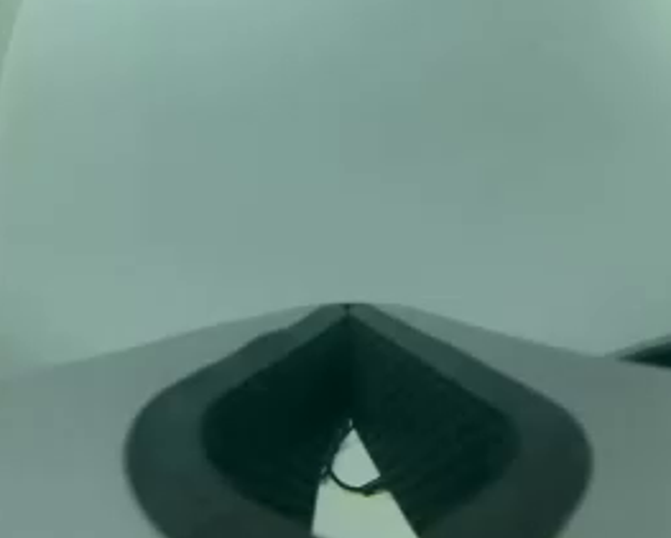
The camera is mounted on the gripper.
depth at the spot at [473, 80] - 67.4 cm
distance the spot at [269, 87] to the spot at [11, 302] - 59.5 cm
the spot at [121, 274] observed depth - 61.7 cm
